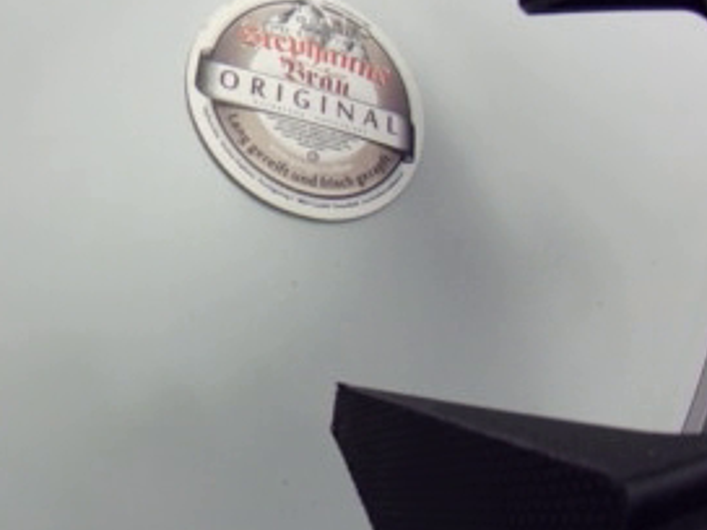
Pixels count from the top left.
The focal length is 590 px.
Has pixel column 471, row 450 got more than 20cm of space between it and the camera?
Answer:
Nope.
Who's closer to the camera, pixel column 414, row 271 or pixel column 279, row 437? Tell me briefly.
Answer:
Pixel column 279, row 437 is the nearer one.
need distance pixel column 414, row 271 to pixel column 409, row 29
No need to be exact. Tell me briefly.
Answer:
That's roughly 11cm.
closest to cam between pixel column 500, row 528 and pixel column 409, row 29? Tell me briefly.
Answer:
Pretty sure it's pixel column 500, row 528.
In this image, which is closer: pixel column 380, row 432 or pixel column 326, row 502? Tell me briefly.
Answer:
Pixel column 380, row 432 is closer.
